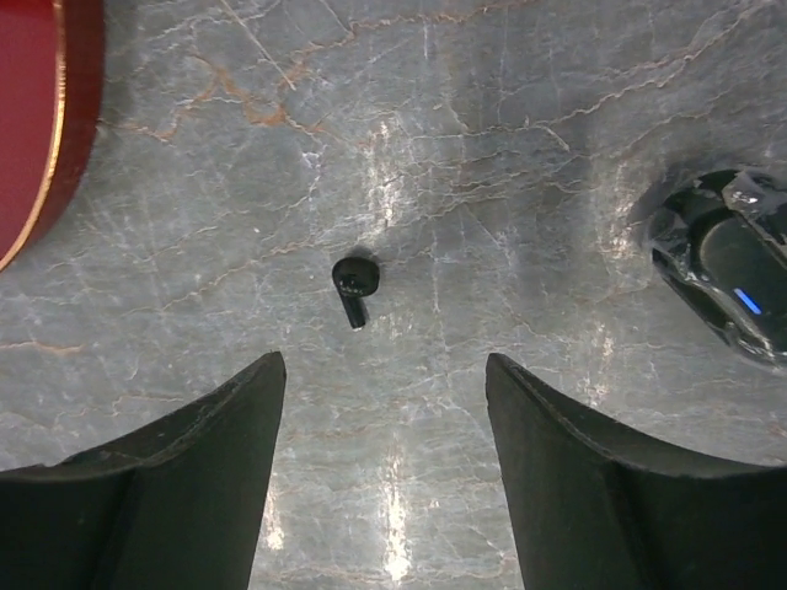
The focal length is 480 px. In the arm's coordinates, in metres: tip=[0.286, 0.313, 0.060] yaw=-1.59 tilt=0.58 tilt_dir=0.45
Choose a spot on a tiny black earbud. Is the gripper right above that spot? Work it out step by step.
Tiny black earbud: at (357, 275)
Going straight down, the gripper lands at: (418, 310)
Offset right in the image ≈ -0.021 m
Offset up in the image ≈ 0.016 m
Image right, in the arm's axes = (cos(yaw), sin(yaw)) = (cos(-1.59), sin(-1.59)) = (-0.019, -1.000)
Image up, in the arm's axes = (-sin(yaw), cos(yaw)) = (1.000, -0.019)
Move = offset right · image right + offset up · image up = -0.021 · (-0.019, -1.000) + 0.016 · (1.000, -0.019) = (0.016, 0.021) m
Target = tip + move = (0.286, 0.313) + (0.016, 0.021) = (0.302, 0.334) m
Distance to move = √(0.016² + 0.021²) = 0.026 m
Lined up (within 0.02 m)? 0.026 ≥ 0.02, so no
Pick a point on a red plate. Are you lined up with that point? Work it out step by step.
Red plate: at (64, 58)
Going straight down, the gripper lands at: (418, 310)
Offset right in the image ≈ -0.116 m
Offset up in the image ≈ 0.091 m
Image right, in the arm's axes = (cos(yaw), sin(yaw)) = (cos(-1.59), sin(-1.59)) = (-0.019, -1.000)
Image up, in the arm's axes = (-sin(yaw), cos(yaw)) = (1.000, -0.019)
Move = offset right · image right + offset up · image up = -0.116 · (-0.019, -1.000) + 0.091 · (1.000, -0.019) = (0.093, 0.114) m
Target = tip + move = (0.286, 0.313) + (0.093, 0.114) = (0.379, 0.427) m
Distance to move = √(0.093² + 0.114²) = 0.147 m
Lined up (within 0.02 m)? 0.147 ≥ 0.02, so no
